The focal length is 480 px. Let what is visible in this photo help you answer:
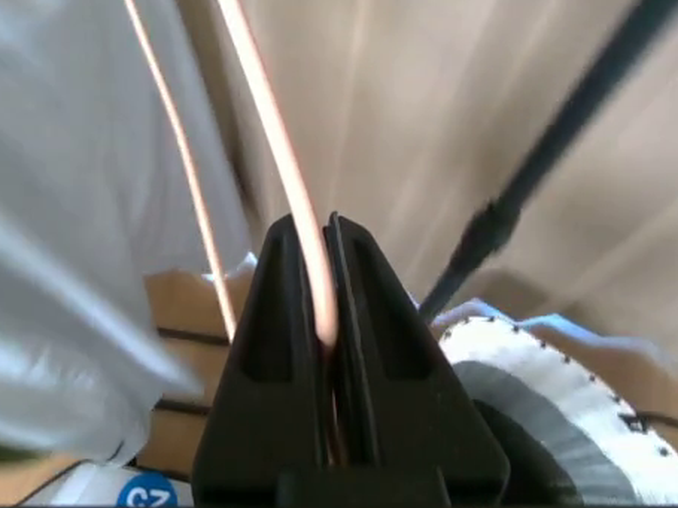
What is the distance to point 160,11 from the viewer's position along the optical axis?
0.43 m

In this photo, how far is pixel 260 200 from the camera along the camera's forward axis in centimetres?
79.1

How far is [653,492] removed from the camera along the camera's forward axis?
0.70 m

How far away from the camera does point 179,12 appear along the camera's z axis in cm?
43.9
